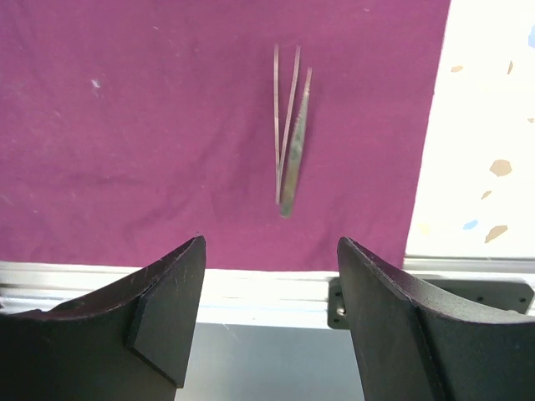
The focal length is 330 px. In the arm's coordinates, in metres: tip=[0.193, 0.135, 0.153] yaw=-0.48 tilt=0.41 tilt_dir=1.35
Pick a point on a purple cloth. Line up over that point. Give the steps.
Purple cloth: at (136, 104)
Where the gripper would land: (291, 151)
Error right in the picture ≈ -0.128 m
Error up in the picture ≈ 0.035 m
Picture right, in the arm's axes = (cos(yaw), sin(yaw)) = (cos(-0.48), sin(-0.48)) = (0.887, -0.462)
Picture up, in the arm's axes = (-sin(yaw), cos(yaw)) = (0.462, 0.887)
Move = error right × picture right + error up × picture up = -0.128 × (0.887, -0.462) + 0.035 × (0.462, 0.887) = (-0.097, 0.090) m
Goal = tip + move = (0.193, 0.135) + (-0.097, 0.090) = (0.096, 0.225) m
Distance to move = √((-0.097)² + 0.090²) = 0.132 m
Lined up already (within 0.02 m)? 0.132 ≥ 0.02, so no
